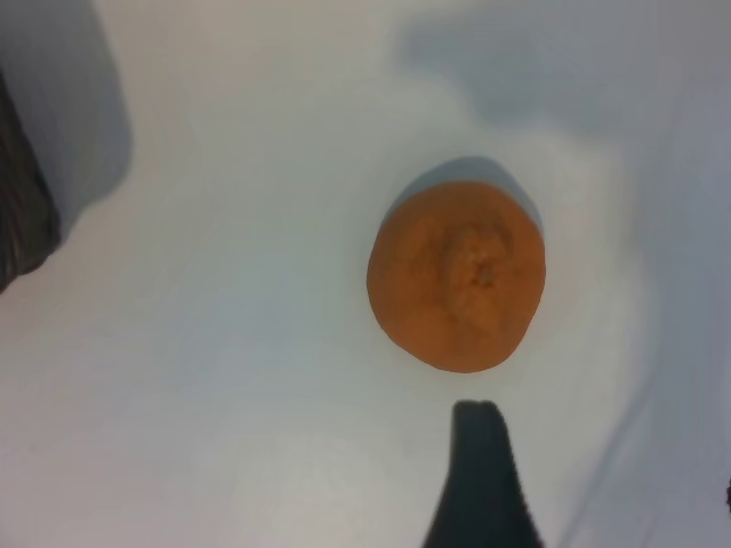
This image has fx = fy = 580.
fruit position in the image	[457, 275]
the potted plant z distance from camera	Not in view
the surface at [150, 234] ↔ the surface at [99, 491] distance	0.15 metres
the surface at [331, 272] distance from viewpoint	0.34 metres
